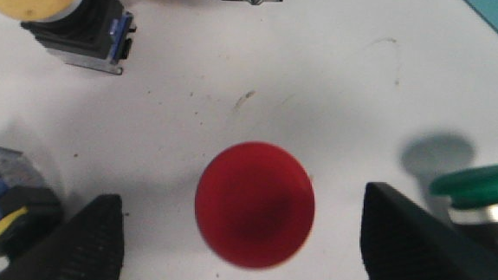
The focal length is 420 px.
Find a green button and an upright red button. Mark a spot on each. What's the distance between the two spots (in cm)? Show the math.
Green button: at (483, 189), depth ≈ 17.1 cm
Upright red button: at (254, 213), depth ≈ 13.4 cm
Offset across the image ≈ 9.1 cm
Depth offset = 17.1 - 13.4 = 3.7 cm
Total distance = sqrt(offset across the image^2 + depth offset^2) = sqrt(9.1^2 + 3.7^2) = 9.8 cm
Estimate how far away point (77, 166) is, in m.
0.212
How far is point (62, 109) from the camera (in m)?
0.220
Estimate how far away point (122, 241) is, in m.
0.103
